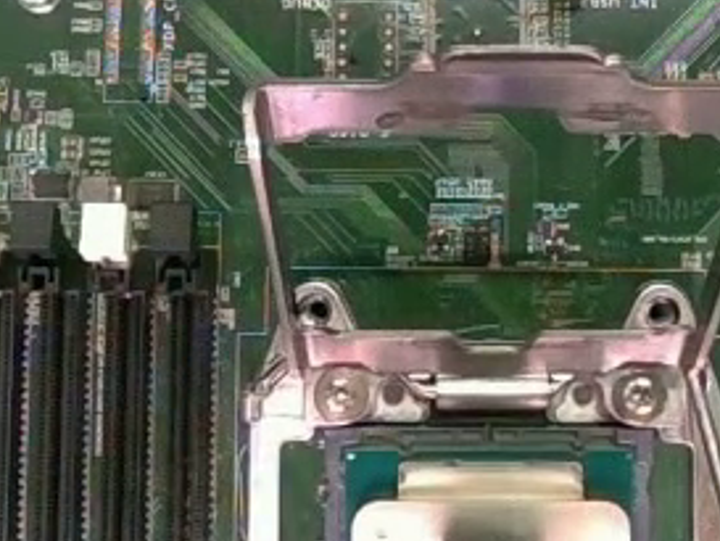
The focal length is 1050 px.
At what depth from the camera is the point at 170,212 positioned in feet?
0.51

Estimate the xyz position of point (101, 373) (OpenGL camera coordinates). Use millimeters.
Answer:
(-40, -16, -170)

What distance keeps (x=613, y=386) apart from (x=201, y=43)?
0.282 feet

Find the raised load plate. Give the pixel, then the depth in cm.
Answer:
[510, 91], 11.1 cm

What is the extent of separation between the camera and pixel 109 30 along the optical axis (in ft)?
0.56

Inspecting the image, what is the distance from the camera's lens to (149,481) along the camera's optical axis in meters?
0.17

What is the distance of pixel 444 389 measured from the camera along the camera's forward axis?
0.540 feet

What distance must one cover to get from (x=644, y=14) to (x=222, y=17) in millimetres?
70

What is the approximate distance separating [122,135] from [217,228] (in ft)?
0.07

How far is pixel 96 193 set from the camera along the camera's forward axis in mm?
172

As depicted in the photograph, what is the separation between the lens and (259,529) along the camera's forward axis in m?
0.17

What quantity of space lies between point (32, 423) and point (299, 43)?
0.241 ft

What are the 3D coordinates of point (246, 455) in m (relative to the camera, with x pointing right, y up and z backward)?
(-0.018, -0.029, -0.171)

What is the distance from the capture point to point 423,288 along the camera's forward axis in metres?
0.17

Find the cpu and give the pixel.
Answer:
[510, 505]

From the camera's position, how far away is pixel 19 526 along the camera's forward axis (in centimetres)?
17.3
